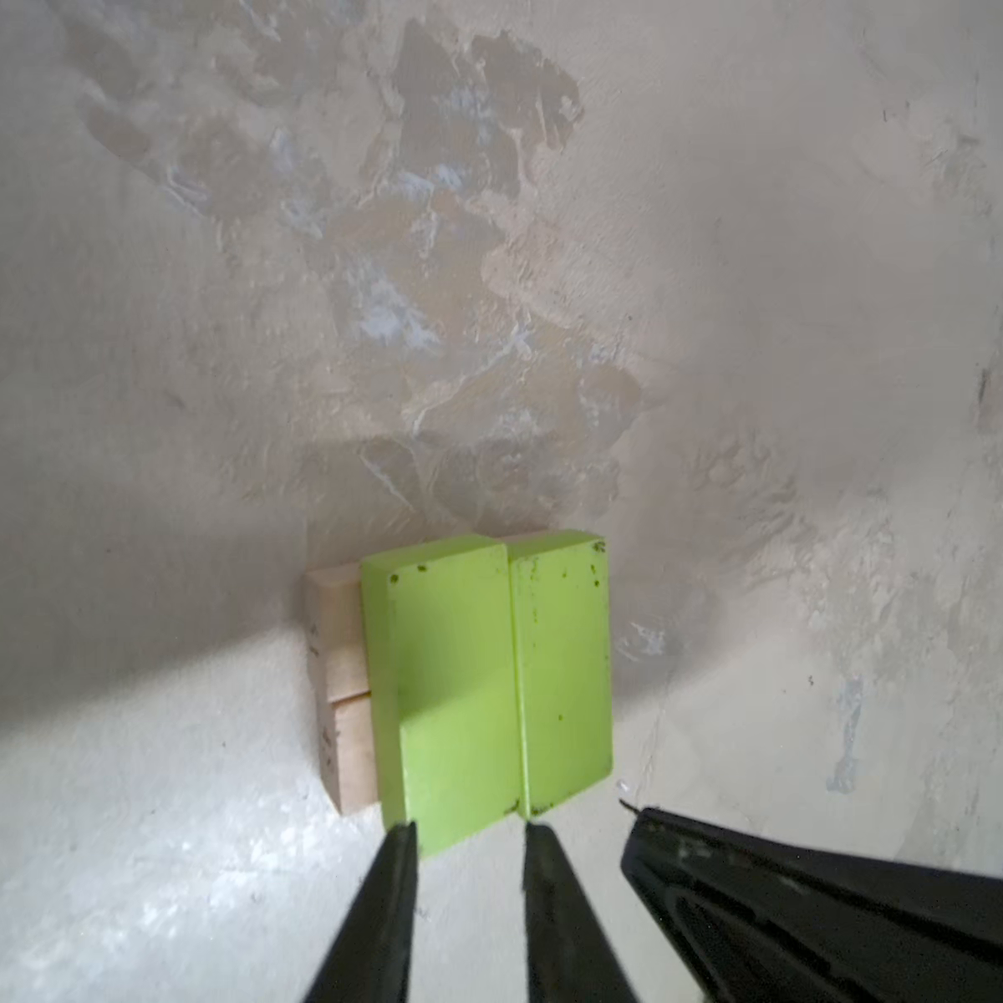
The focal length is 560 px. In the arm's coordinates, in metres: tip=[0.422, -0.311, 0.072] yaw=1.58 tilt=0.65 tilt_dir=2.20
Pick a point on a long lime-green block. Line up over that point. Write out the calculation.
Long lime-green block: at (435, 590)
Going straight down, the gripper lands at: (403, 739)
Offset right in the image ≈ 0.008 m
Offset up in the image ≈ 0.028 m
Image right, in the arm's axes = (cos(yaw), sin(yaw)) = (cos(1.58), sin(1.58)) = (-0.009, 1.000)
Image up, in the arm's axes = (-sin(yaw), cos(yaw)) = (-1.000, -0.009)
Move = offset right · image right + offset up · image up = 0.008 · (-0.009, 1.000) + 0.028 · (-1.000, -0.009) = (-0.028, 0.008) m
Goal = tip + move = (0.422, -0.311) + (-0.028, 0.008) = (0.394, -0.303) m
Length of the move = √((-0.028)² + 0.008²) = 0.029 m
Already lined up (within 0.02 m)? 0.029 ≥ 0.02, so no
